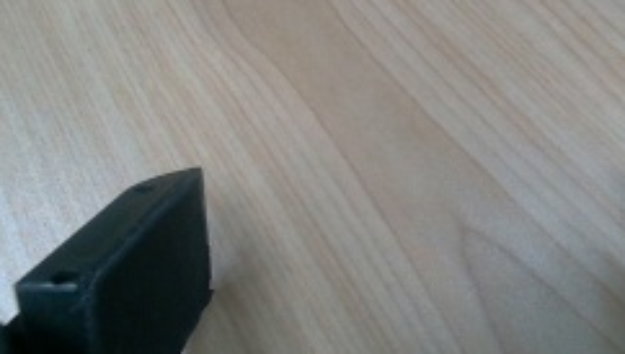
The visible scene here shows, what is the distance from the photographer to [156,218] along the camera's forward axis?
7.6cm

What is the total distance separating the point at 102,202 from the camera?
116 mm

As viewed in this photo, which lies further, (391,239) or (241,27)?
(241,27)

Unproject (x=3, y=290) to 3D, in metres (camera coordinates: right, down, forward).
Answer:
(-0.056, 0.021, 0.109)

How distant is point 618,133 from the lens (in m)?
0.113

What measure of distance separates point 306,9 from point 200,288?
0.245 ft

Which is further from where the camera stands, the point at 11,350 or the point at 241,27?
the point at 241,27

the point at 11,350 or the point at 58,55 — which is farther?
the point at 58,55

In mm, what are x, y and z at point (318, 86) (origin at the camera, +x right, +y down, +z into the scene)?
(2, -20, 125)

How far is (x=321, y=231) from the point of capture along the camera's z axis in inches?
4.28

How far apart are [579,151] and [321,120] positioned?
0.179ft

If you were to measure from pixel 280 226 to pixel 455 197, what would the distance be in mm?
35

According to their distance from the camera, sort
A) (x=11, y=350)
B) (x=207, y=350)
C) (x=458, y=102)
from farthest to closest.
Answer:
(x=458, y=102), (x=207, y=350), (x=11, y=350)

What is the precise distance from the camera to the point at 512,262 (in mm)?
102

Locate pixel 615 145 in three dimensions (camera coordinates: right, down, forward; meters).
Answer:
(0.063, -0.006, 0.111)

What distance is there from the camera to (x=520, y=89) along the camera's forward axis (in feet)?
0.394

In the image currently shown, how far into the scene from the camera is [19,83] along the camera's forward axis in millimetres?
133

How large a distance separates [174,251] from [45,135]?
62mm

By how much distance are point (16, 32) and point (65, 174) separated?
0.045 meters

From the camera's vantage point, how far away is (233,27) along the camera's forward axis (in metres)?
0.136

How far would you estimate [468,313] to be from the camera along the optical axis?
98 mm

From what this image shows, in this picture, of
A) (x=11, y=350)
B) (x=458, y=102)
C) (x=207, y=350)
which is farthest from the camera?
(x=458, y=102)

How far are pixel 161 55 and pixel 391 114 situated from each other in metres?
0.055
